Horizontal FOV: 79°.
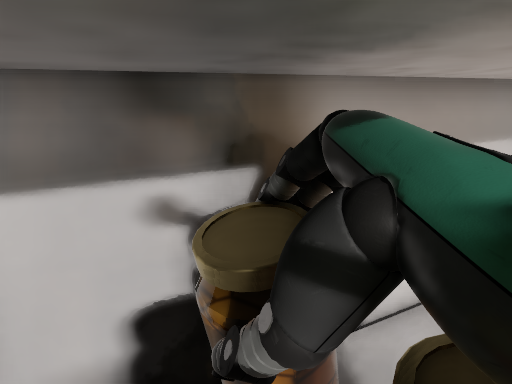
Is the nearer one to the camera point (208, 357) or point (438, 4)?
point (438, 4)

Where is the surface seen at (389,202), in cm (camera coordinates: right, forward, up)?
(3.8, 8.9, -0.3)

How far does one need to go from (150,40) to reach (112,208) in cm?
14.7

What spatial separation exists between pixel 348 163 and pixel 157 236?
0.606 ft

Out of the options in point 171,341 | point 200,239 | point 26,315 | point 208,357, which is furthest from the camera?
point 208,357

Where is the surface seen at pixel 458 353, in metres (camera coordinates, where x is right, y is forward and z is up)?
(0.078, 0.120, -0.062)

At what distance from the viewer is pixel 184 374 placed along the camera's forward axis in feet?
0.962

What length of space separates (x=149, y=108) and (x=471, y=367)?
0.765 feet

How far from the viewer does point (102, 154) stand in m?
0.224

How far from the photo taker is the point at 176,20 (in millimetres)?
100

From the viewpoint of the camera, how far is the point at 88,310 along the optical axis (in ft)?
0.799

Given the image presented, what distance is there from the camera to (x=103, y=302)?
0.247 m

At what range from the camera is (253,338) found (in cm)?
13.2

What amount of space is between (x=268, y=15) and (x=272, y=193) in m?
0.137

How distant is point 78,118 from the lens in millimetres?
213

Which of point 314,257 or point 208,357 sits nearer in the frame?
point 314,257

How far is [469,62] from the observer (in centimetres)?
22.5

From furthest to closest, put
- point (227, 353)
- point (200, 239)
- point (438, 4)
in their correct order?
1. point (200, 239)
2. point (227, 353)
3. point (438, 4)

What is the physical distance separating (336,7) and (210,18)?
0.128 ft

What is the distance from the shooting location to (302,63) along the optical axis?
0.203 m

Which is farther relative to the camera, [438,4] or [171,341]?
[171,341]

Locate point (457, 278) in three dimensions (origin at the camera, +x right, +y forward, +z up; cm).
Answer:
(4.4, 6.8, -1.9)

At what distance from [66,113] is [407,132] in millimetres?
210
